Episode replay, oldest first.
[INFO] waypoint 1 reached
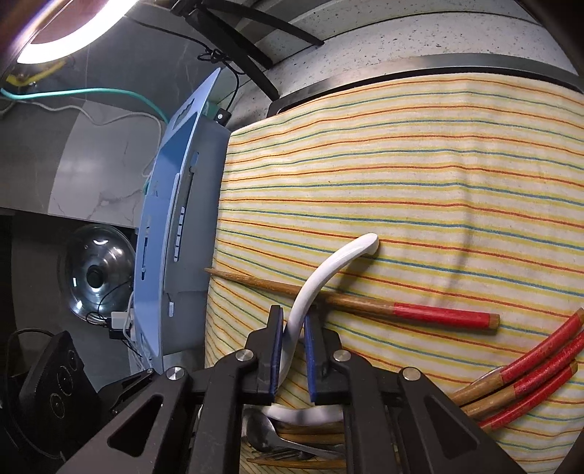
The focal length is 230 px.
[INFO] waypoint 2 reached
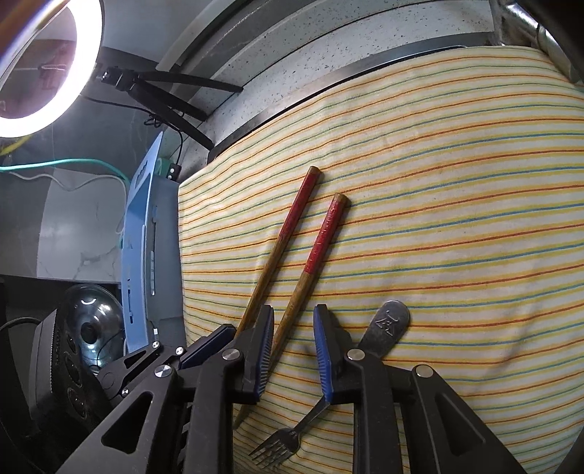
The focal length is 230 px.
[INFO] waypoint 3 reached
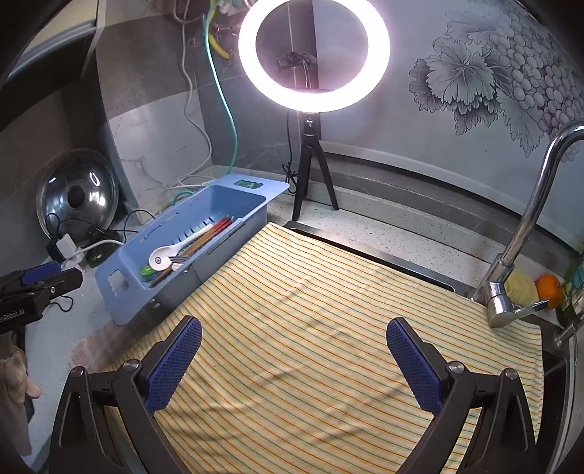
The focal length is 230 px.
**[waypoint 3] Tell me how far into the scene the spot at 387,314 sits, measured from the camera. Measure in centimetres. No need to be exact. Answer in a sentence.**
Looking through the camera, the spot at 387,314 is about 25 centimeters away.

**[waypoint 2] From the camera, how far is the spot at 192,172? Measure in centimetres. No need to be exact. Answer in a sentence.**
In camera coordinates, the spot at 192,172 has a depth of 33 centimeters.

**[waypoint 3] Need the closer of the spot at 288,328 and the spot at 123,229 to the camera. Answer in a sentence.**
The nearer to the camera, of the spot at 288,328 and the spot at 123,229, is the spot at 288,328.

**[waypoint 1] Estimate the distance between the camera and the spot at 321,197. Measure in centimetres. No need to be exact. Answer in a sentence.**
The spot at 321,197 has a depth from the camera of 13 centimeters.

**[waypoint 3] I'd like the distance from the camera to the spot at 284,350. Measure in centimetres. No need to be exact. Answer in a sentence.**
The range from the camera to the spot at 284,350 is 24 centimeters.

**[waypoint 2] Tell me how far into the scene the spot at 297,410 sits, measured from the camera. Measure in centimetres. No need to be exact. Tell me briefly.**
The depth of the spot at 297,410 is 13 centimeters.

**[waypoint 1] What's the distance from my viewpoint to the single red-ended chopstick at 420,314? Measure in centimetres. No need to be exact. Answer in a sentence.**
The depth of the single red-ended chopstick at 420,314 is 8 centimeters.

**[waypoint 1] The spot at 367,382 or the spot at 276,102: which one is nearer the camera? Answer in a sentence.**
Comparing the spot at 367,382 with the spot at 276,102, the nearer to the camera is the spot at 367,382.

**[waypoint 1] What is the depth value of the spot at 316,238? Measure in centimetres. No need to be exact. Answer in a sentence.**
Along the camera's viewing axis, the spot at 316,238 is 13 centimeters out.

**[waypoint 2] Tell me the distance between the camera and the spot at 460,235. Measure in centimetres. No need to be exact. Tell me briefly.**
The depth at the spot at 460,235 is 8 centimeters.

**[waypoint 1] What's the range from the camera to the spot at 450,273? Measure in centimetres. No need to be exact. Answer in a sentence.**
The camera sees the spot at 450,273 at a depth of 8 centimeters.

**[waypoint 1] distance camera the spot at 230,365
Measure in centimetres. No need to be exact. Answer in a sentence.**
From where the picture was taken, the spot at 230,365 is about 7 centimeters away.

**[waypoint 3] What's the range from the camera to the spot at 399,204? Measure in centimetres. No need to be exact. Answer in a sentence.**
The distance between the camera and the spot at 399,204 comes out to 42 centimeters.

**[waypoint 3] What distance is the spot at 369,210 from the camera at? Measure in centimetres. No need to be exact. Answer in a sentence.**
The spot at 369,210 appears at a camera distance of 46 centimeters.

